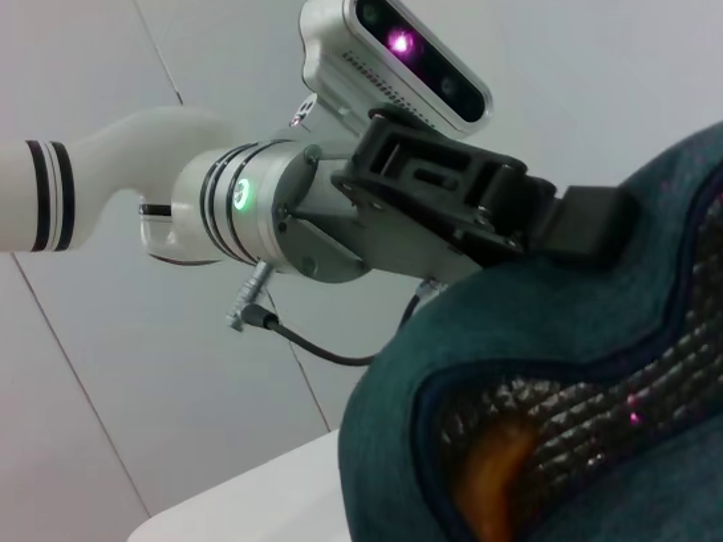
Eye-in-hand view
<question>Give the range difference of pixel (94, 355) relative to pixel (650, 68).
(A) 0.61 meters
(B) 0.29 meters
(C) 1.27 meters
(D) 2.65 meters</question>
<answer>(A)</answer>
<question>Estimate how far pixel (650, 68) lies from pixel (24, 424) in the physical scene.
(A) 2.25 meters
(B) 1.07 meters</question>
<answer>(B)</answer>
<question>How far back from the lens is pixel (56, 61)?
(A) 0.63 meters
(B) 1.23 meters</question>
<answer>(B)</answer>
<question>Tell me the distance between the camera and pixel (222, 216).
(A) 0.36 meters
(B) 0.71 meters
(C) 0.18 meters
(D) 0.09 meters</question>
<answer>(A)</answer>
